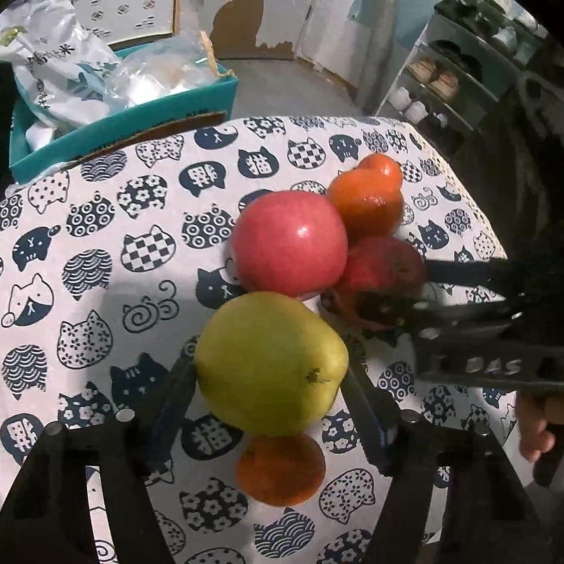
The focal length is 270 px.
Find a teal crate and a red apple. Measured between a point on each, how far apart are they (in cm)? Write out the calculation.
Teal crate: pixel (218, 96), depth ~ 31.0 cm
Red apple: pixel (288, 243), depth ~ 14.0 cm
Gap in the image plane ~ 27.4 cm
Depth gap = 31.0 - 14.0 = 17.0 cm
Distance = sqrt(gap in the image plane**2 + depth gap**2) = sqrt(27.4**2 + 17.0**2) = 32.2 cm
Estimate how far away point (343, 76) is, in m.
1.095
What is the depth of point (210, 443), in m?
0.141
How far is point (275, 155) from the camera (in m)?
0.221
